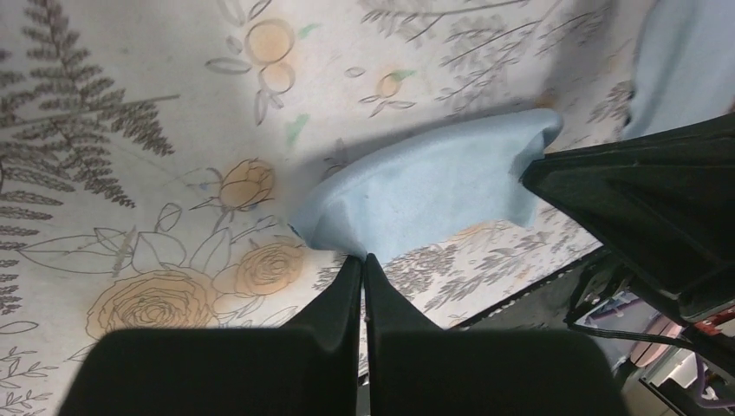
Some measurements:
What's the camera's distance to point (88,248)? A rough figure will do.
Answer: About 0.11 m
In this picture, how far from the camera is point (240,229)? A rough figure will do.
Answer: About 0.13 m
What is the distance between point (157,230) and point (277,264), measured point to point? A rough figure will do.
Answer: About 0.05 m
